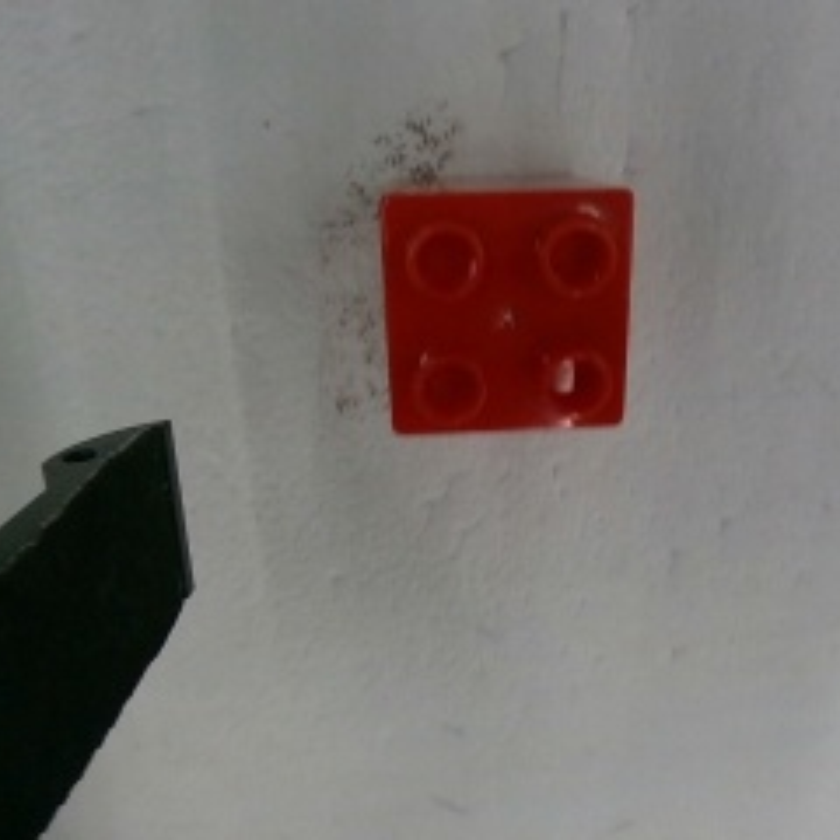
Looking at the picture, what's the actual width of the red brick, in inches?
1.5 inches

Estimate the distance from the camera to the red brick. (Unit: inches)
That's 4.6 inches.

